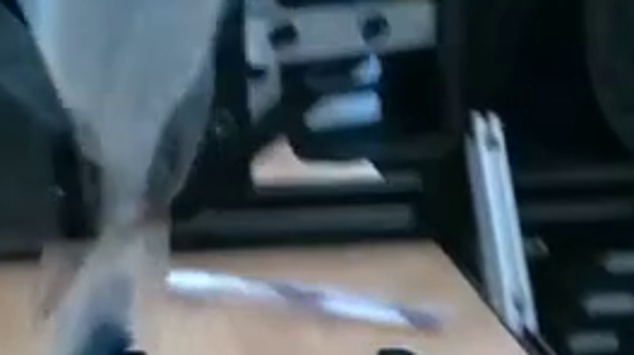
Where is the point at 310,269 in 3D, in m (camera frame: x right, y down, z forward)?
(-0.006, 0.067, 0.561)

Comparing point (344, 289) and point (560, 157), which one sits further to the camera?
point (560, 157)

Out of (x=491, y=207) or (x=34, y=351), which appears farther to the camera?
(x=491, y=207)

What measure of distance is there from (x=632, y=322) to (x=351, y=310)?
31.6cm

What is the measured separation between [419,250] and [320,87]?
0.450 m

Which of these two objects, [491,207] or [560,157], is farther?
[560,157]

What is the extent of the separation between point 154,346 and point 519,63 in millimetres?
314

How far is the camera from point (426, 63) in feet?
0.585

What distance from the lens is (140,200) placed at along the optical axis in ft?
0.248

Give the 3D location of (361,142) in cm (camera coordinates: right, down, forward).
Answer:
(0.9, -0.7, 17.9)

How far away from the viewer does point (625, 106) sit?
729mm

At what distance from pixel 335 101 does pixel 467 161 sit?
42.3cm

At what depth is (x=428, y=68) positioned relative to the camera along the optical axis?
0.179 m

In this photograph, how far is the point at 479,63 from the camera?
558 mm

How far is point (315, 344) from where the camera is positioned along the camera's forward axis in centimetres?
48.7

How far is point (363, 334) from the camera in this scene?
504 millimetres

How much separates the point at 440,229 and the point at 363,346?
0.504 feet

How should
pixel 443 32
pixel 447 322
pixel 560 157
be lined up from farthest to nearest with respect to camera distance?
pixel 560 157, pixel 447 322, pixel 443 32

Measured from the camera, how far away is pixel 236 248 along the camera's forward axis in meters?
0.569

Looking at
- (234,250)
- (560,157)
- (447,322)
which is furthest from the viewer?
(560,157)

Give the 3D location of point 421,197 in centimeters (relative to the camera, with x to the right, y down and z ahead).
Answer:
(7.7, 1.7, 62.1)

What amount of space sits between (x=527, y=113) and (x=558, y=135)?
0.110ft

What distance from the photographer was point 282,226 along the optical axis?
22.82 inches
